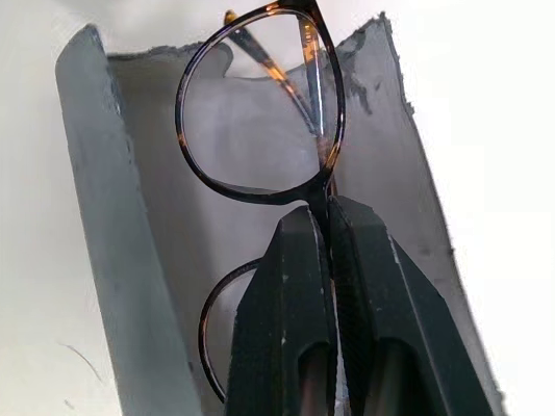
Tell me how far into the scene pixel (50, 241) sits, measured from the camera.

12.7 cm

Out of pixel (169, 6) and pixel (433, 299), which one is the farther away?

pixel (169, 6)

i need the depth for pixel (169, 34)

15.8 cm

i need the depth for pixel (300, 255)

7.3 cm

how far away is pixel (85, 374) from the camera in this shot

12.3 cm

